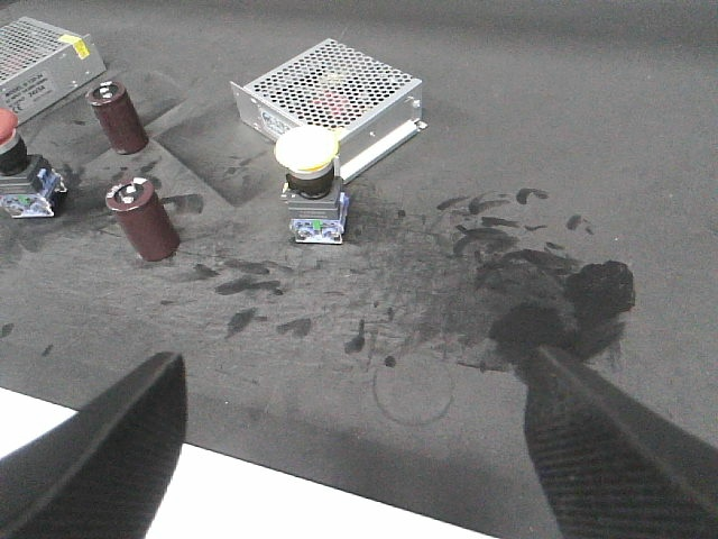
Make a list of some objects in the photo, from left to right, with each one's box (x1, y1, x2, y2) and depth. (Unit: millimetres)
- silver metal power supply: [0, 17, 105, 124]; 500 mm
- brown cylindrical capacitor: [85, 81, 148, 154]; 429 mm
- brown cylindrical capacitor: [105, 177, 180, 262]; 349 mm
- silver metal power supply: [231, 39, 426, 182]; 415 mm

